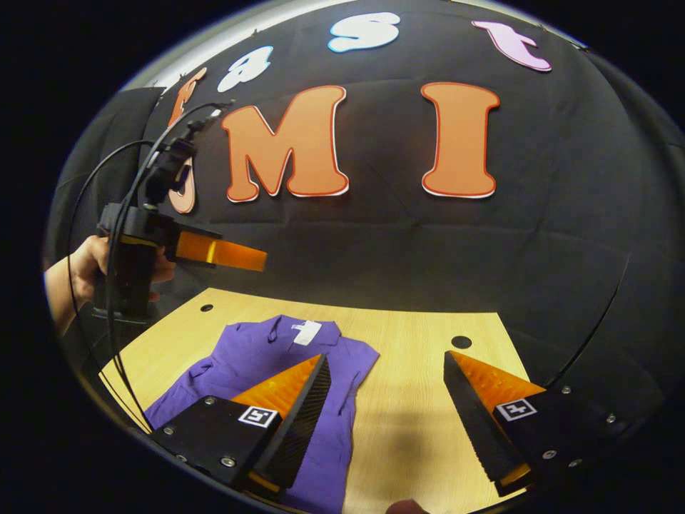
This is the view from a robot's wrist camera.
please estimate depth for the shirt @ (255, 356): Roughly 47.6 centimeters.
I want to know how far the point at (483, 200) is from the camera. Roughly 41.8 centimeters.
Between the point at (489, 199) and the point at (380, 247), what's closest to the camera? The point at (489, 199).
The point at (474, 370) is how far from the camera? Roughly 10.0 centimeters.
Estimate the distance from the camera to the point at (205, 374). Roughly 38.9 centimeters.
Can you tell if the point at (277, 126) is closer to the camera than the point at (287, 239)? Yep.
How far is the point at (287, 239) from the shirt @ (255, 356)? Roughly 35.4 centimeters.
